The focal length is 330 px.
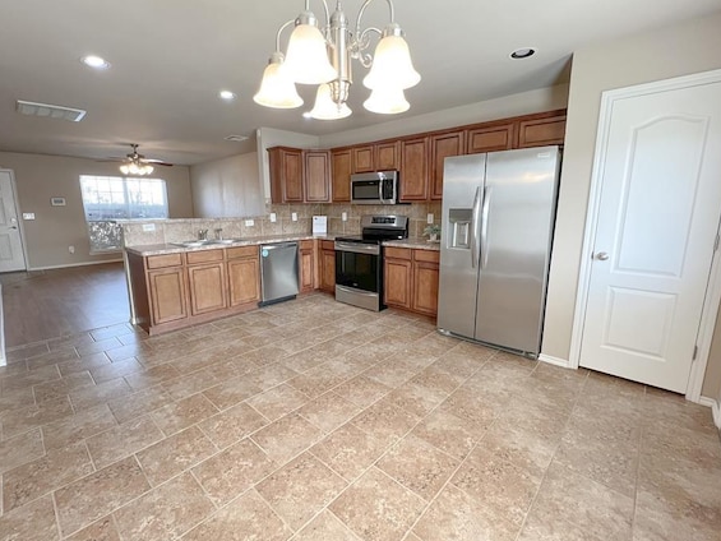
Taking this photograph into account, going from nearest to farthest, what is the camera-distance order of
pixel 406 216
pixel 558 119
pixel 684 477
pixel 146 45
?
pixel 684 477, pixel 146 45, pixel 558 119, pixel 406 216

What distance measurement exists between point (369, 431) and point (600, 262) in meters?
2.14

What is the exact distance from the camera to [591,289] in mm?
2687

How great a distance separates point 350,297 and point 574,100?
308 centimetres

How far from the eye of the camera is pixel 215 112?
3.94 metres

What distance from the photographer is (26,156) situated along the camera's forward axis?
249 inches

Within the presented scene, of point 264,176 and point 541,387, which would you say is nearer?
point 541,387

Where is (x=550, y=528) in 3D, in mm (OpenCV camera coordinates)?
(799, 1091, 1468)

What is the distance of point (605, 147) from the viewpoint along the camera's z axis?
2.47m

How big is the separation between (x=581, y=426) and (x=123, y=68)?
422 cm

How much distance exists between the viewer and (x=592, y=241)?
2623 millimetres

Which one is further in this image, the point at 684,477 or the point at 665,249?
the point at 665,249

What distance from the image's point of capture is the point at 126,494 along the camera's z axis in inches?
60.6

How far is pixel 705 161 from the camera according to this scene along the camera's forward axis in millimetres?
2181

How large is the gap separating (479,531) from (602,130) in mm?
2657

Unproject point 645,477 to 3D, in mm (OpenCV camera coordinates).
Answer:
(1420, 1037, 1758)

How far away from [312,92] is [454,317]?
2.68 m

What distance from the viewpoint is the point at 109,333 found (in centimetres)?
345

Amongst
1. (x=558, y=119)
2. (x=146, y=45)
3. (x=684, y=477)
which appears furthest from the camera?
(x=558, y=119)

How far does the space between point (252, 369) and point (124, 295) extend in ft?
11.8

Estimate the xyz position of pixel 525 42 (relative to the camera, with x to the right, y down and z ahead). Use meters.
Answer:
(1.17, -1.63, 2.39)

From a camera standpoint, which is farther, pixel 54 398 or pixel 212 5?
pixel 54 398

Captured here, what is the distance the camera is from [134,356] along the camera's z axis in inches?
115
